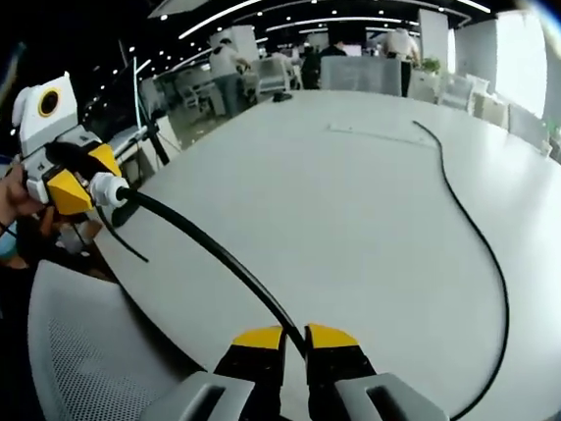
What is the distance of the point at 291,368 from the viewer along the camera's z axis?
0.512 feet

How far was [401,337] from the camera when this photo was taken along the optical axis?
15.3cm

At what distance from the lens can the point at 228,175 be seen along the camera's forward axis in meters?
0.45

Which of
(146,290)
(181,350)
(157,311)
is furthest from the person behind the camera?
(146,290)

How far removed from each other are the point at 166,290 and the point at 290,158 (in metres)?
0.35

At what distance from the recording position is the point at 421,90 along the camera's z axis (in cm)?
229.6

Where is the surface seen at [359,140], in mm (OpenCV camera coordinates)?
(192, -175, 466)

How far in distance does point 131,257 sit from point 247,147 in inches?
15.38

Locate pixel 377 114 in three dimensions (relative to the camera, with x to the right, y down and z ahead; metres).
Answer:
(0.331, -0.342, 0.614)

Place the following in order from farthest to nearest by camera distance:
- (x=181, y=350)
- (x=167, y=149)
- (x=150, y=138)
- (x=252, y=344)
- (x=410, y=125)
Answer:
1. (x=167, y=149)
2. (x=150, y=138)
3. (x=410, y=125)
4. (x=181, y=350)
5. (x=252, y=344)

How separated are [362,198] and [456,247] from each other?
168 mm

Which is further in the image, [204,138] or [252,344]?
[204,138]

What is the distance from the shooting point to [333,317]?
18.9 cm

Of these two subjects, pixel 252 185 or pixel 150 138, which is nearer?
pixel 252 185

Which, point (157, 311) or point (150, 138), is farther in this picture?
point (150, 138)

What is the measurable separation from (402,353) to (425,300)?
0.07 metres

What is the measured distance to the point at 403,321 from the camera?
0.17 meters

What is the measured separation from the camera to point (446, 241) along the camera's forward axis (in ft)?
0.72

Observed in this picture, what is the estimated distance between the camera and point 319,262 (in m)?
0.24

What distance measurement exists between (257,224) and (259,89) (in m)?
3.06

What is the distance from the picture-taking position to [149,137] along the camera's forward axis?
2.063 feet

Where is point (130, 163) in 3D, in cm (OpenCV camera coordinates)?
(-174.7, -58.3, 192.6)

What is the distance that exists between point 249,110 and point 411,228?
0.86 m
